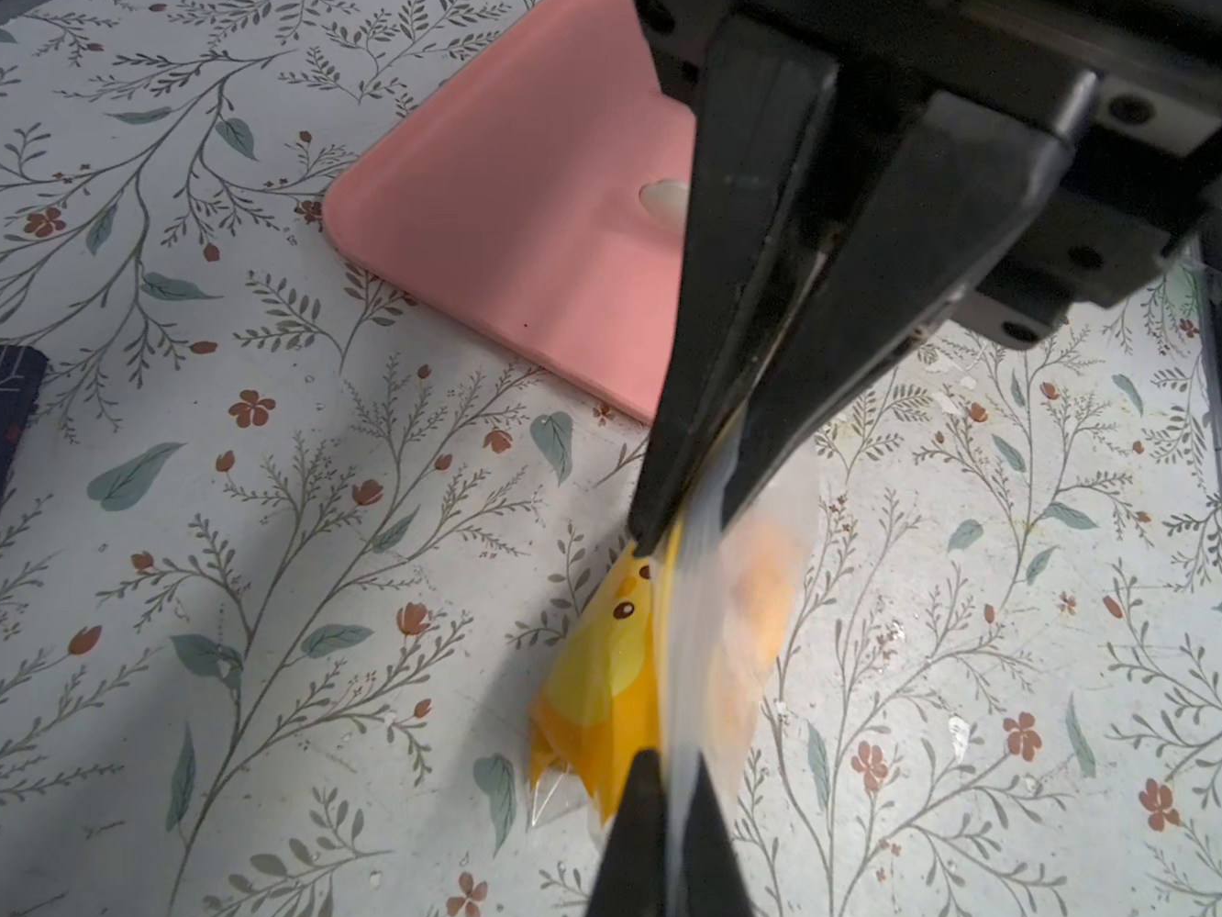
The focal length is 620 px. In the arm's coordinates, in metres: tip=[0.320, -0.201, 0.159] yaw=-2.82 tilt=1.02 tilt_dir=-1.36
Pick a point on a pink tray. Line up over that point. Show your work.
Pink tray: pixel (489, 209)
Spot straight below the gripper: (590, 801)
Offset right in the picture: about -0.070 m
Offset up in the picture: about 0.256 m
Picture right, in the arm's axes = (cos(yaw), sin(yaw)) = (cos(-2.82), sin(-2.82)) = (-0.949, -0.316)
Picture up, in the arm's axes = (-sin(yaw), cos(yaw)) = (0.316, -0.949)
Move = offset right * picture right + offset up * picture up = -0.070 * (-0.949, -0.316) + 0.256 * (0.316, -0.949) = (0.147, -0.221) m
Goal = tip + move = (0.320, -0.201) + (0.147, -0.221) = (0.467, -0.422) m
Distance to move = sqrt(0.147^2 + (-0.221)^2) = 0.265 m
Lined up before the move (within 0.02 m)? 0.265 >= 0.02, so no
